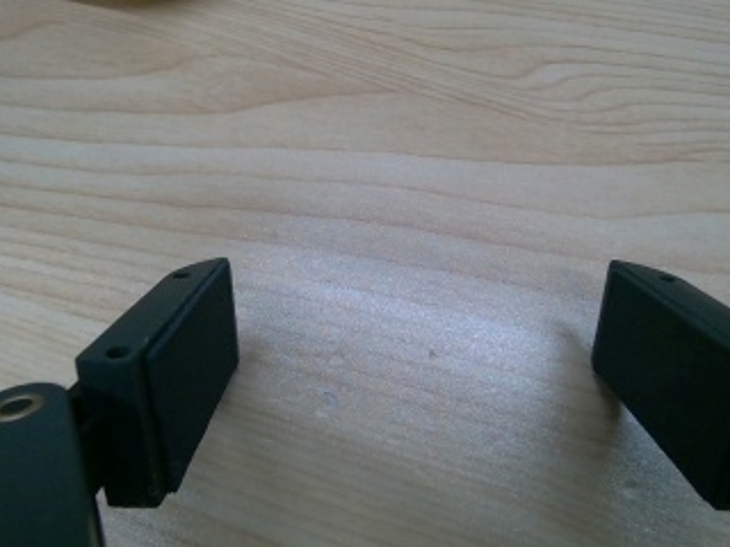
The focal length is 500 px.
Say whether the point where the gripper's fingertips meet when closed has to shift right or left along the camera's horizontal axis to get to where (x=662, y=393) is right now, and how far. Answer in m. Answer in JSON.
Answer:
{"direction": "right", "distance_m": 0.034}

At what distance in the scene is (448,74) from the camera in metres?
0.14

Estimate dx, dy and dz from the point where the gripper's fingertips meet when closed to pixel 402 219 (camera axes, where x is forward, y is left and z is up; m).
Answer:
(0.006, 0.002, 0.019)

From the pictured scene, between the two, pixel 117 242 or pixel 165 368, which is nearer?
pixel 165 368

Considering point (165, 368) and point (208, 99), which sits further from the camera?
point (208, 99)

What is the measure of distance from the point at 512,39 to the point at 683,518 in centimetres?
13.1

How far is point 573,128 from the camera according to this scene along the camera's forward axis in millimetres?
131

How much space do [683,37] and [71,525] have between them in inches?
7.37

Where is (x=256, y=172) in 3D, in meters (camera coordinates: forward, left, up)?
(0.126, 0.027, 0.026)

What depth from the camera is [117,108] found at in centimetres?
13.7

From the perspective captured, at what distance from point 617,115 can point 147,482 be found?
0.454ft

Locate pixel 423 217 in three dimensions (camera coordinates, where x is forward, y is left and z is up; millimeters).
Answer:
(119, -14, 13)

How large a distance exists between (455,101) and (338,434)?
9.4 centimetres

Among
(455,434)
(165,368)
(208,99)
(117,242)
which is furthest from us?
(208,99)

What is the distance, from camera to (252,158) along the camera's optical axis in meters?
0.13

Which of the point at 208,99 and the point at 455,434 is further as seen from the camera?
the point at 208,99

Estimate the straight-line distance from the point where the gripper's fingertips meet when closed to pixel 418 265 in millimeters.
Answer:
8

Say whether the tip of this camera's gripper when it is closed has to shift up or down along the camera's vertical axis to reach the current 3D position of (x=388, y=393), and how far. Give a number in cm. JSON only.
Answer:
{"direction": "down", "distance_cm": 1.7}

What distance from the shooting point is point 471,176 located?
124mm

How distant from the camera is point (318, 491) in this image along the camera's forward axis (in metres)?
0.09

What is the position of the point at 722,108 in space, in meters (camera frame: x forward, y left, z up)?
(0.134, -0.099, 0.046)

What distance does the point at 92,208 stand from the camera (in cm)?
12.1

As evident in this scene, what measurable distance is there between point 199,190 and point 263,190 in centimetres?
1.6

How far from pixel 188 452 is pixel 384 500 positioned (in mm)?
39

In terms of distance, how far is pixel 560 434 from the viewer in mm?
95

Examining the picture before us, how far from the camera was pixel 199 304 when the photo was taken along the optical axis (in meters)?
0.07

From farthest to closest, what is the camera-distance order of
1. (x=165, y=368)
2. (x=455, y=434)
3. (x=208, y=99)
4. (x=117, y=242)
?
1. (x=208, y=99)
2. (x=117, y=242)
3. (x=455, y=434)
4. (x=165, y=368)
